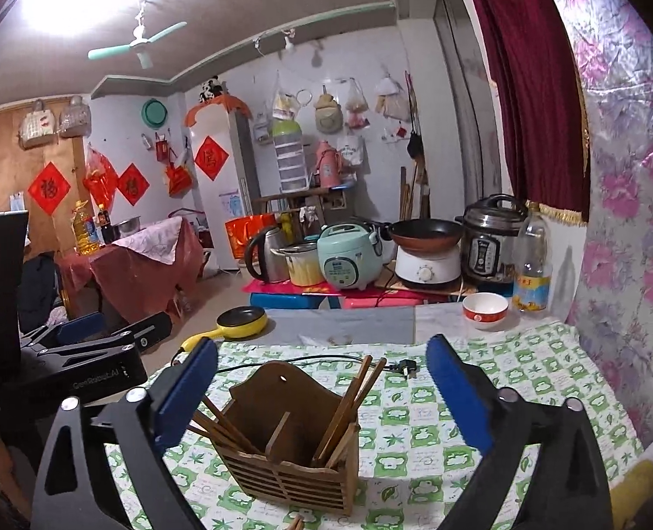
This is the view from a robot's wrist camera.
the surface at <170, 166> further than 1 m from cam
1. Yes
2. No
1
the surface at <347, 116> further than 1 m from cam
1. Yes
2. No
1
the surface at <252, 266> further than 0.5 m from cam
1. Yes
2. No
1
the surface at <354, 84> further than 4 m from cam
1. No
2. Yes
1
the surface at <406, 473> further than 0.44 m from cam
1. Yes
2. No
2
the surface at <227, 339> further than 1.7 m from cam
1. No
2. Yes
1
